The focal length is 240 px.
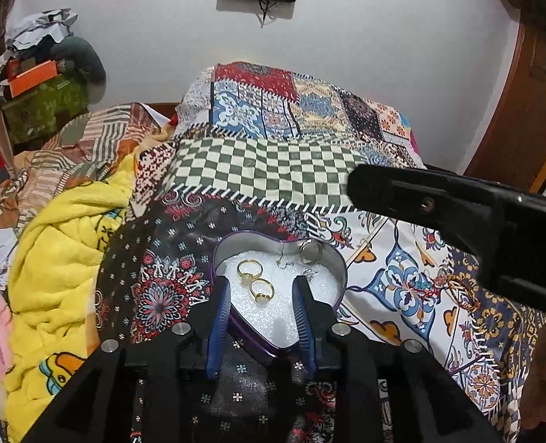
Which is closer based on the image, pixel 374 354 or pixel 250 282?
pixel 374 354

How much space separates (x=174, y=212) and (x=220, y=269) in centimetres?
8.8

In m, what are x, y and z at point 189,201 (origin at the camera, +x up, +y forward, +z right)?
(0.020, 0.233, -0.084)

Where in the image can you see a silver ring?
[311,251]

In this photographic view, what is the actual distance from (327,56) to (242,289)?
1.500 metres

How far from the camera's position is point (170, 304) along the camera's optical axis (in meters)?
0.170

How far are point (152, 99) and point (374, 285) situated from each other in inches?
62.43

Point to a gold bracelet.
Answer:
(463, 290)

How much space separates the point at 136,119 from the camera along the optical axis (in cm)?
72.8

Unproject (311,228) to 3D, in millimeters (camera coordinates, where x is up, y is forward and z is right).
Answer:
(-8, 260, 41)

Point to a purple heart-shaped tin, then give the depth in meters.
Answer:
[334,274], 0.180 meters

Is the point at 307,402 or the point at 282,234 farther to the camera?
the point at 282,234

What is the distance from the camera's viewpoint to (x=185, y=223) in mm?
216

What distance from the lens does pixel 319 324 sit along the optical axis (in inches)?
3.31

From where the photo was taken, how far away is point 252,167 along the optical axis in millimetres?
285

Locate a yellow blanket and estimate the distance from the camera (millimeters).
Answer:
(64, 253), 219 millimeters

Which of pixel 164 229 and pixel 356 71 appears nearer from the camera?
pixel 164 229

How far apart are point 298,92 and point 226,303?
2.298 feet

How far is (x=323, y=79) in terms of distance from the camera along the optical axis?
51.39 inches

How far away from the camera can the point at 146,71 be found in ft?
3.625

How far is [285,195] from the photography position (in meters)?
0.274
